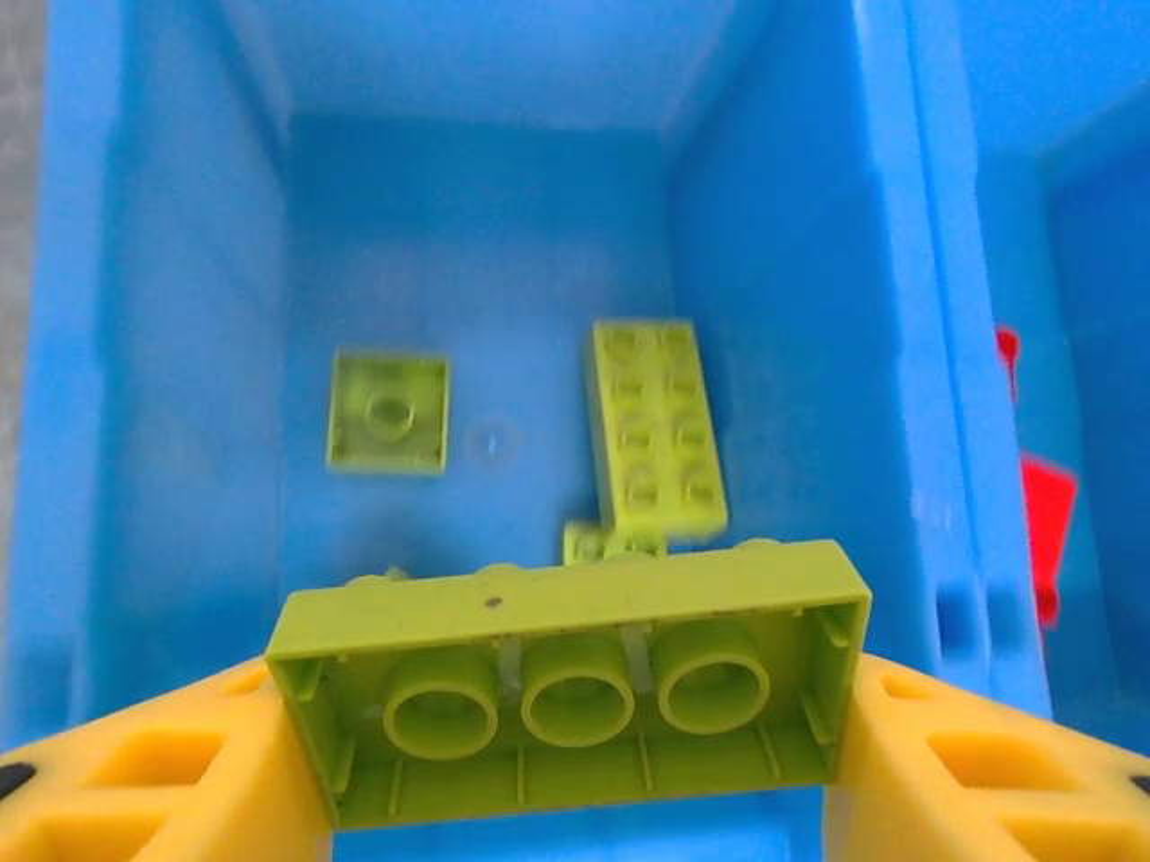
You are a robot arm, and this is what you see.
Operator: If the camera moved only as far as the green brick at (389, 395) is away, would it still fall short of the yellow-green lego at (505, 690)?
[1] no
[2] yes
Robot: [1] no
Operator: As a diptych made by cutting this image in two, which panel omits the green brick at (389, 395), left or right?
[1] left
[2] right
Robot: [2] right
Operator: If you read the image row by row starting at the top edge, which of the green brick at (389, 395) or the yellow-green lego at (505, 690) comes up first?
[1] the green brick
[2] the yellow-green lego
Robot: [1] the green brick
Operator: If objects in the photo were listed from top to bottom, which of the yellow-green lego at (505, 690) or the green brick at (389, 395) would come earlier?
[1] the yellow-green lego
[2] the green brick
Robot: [2] the green brick
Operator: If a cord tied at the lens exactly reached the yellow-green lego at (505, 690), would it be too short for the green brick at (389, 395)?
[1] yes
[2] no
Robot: [1] yes
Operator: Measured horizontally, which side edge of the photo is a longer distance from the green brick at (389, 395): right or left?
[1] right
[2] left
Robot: [1] right
